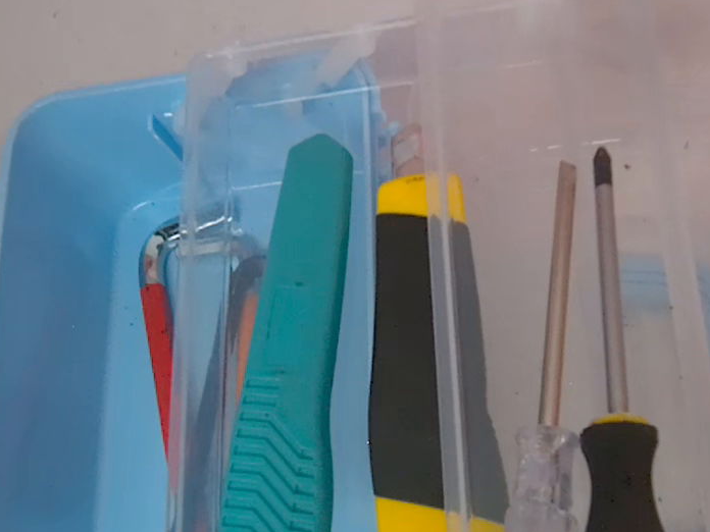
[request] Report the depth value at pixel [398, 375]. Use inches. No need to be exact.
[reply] 8 inches.
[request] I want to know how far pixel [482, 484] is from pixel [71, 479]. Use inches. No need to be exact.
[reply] 8 inches.
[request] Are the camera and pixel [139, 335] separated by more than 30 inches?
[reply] Nope.
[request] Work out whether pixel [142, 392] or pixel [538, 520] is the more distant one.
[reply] Pixel [142, 392].
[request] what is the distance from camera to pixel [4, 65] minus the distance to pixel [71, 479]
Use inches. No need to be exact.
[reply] 5 inches.
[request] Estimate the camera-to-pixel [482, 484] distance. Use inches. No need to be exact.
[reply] 7 inches.
